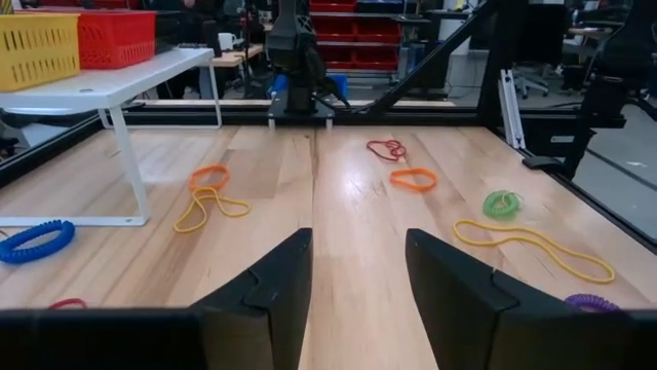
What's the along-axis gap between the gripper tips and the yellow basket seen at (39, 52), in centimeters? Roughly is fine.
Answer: 21 centimeters
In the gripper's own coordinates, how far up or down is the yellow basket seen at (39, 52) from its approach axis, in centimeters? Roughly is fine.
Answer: up by 7 centimeters
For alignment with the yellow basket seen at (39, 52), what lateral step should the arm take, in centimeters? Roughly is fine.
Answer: left by 27 centimeters
